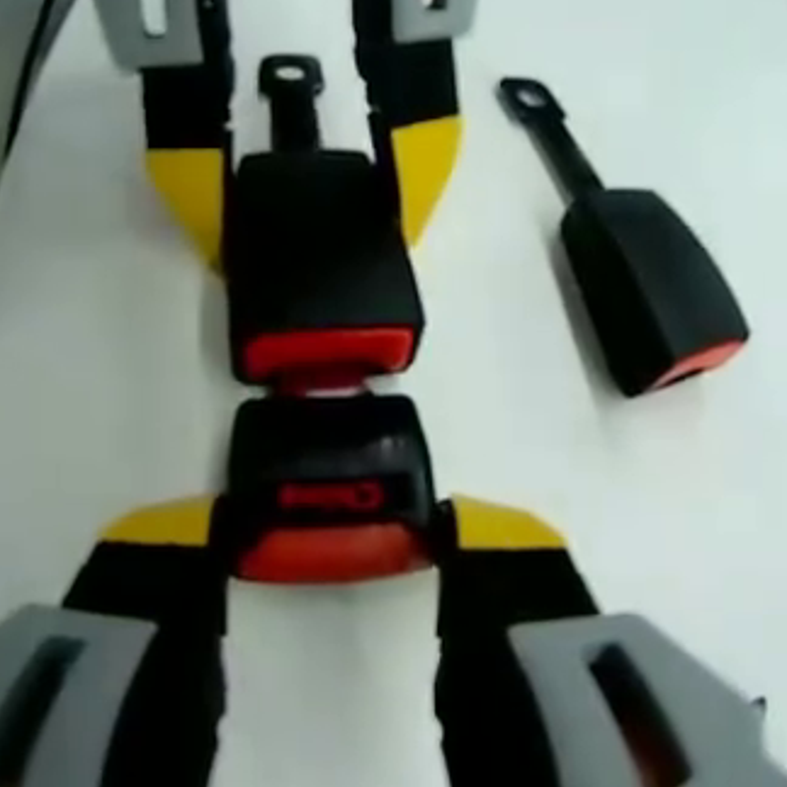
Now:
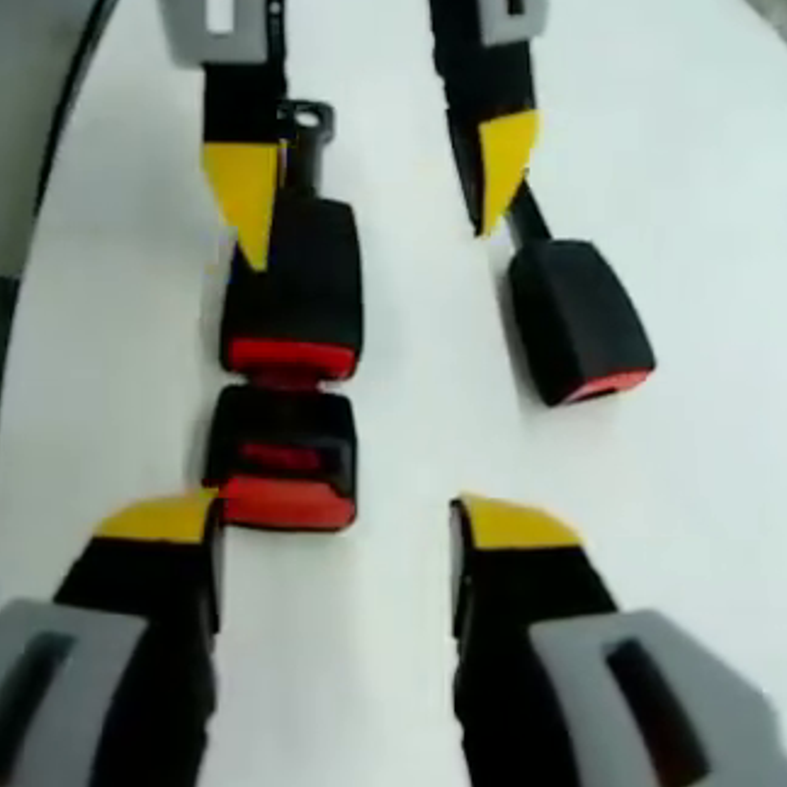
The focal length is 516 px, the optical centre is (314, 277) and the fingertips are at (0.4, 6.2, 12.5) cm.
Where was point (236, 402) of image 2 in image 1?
[257, 421]
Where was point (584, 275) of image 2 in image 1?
[650, 229]
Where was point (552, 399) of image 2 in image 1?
[634, 387]
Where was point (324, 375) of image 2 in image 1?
[372, 368]
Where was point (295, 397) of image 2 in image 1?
[334, 405]
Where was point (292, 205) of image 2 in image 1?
[284, 171]
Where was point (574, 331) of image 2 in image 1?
[652, 298]
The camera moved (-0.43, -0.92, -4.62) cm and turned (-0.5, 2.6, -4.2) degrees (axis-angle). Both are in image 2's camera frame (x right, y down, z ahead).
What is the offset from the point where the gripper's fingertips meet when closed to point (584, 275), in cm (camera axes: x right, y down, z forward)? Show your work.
Same point in image 1: (650, 229)
Lens distortion: too large to triangulate
Depth ~ 20.3 cm
Right of the camera ~ 11.7 cm
Down from the camera ~ -0.1 cm
From the fingertips = (right, down, depth) - fingertips = (11.7, -0.1, 20.3) - (0.4, 6.2, 12.5) = (11.3, -6.3, 7.8) cm
Would closing now pinch that exact spot? no
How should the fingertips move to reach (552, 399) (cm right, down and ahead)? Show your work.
Same point in image 1: (634, 387)
Lens distortion: too large to triangulate
Depth ~ 19.0 cm
Right of the camera ~ 9.7 cm
Down from the camera ~ 5.0 cm
From the fingertips = (right, down, depth) - fingertips = (9.7, 5.0, 19.0) - (0.4, 6.2, 12.5) = (9.3, -1.2, 6.5) cm
Would closing now pinch that exact spot? no
